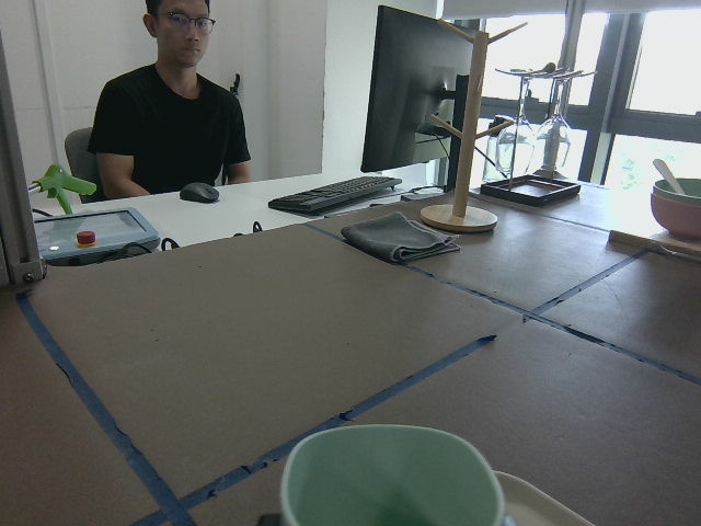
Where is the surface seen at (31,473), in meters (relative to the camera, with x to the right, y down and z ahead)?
(-0.190, 0.124, 0.302)

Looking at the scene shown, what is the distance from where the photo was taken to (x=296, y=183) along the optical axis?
157.8 cm

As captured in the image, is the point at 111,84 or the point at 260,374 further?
the point at 111,84

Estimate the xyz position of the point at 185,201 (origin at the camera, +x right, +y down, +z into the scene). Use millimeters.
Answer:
(-425, -167, 1309)

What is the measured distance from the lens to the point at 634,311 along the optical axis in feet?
1.85

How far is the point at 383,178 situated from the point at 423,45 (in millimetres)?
542

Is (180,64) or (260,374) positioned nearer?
(260,374)

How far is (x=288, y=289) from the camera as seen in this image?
57.5 cm

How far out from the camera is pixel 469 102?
78.2 centimetres

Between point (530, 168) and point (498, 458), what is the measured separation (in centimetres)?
98.6

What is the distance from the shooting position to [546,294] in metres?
0.60

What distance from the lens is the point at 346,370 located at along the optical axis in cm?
42.4

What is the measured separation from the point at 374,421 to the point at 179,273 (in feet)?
1.12

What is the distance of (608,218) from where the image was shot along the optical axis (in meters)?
0.95

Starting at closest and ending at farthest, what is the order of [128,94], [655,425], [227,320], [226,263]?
[655,425]
[227,320]
[226,263]
[128,94]

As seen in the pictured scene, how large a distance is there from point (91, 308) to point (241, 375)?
0.20m

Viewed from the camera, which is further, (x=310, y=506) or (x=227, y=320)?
(x=227, y=320)

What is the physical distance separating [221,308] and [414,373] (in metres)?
0.21

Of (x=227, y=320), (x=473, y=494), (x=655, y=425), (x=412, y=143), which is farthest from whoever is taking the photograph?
(x=412, y=143)

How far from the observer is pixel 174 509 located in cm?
28.3

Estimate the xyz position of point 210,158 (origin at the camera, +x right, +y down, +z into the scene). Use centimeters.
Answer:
(-46.4, -35.7, 168.8)

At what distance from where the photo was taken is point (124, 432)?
34.0cm

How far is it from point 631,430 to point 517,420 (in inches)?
3.23
